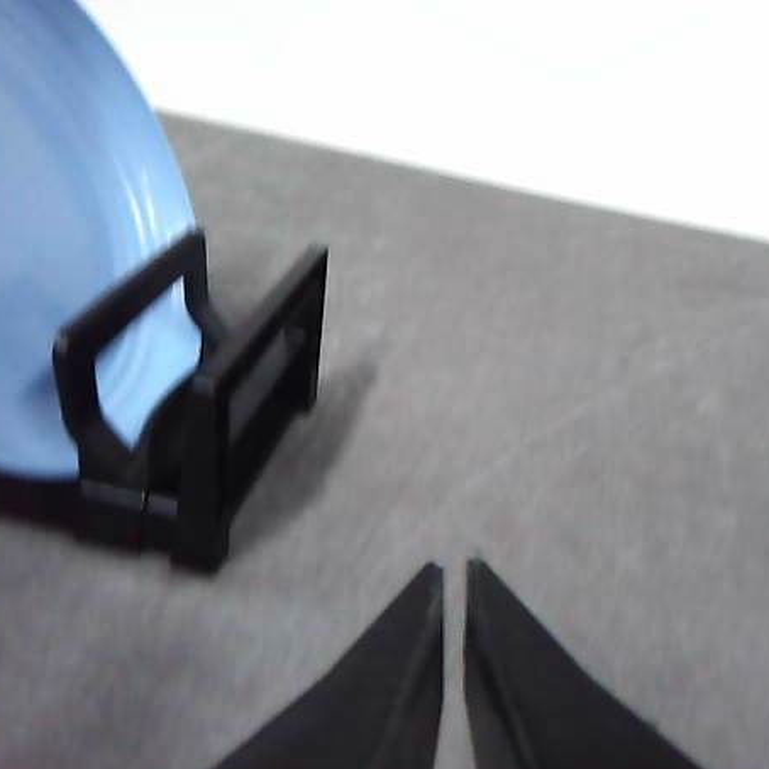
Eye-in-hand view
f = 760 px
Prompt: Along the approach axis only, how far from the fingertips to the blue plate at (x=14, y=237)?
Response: approx. 19.5 centimetres

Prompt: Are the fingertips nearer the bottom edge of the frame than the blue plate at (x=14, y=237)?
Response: yes

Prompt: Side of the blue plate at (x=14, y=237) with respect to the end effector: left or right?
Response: left

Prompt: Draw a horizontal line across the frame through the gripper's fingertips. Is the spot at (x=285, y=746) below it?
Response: yes

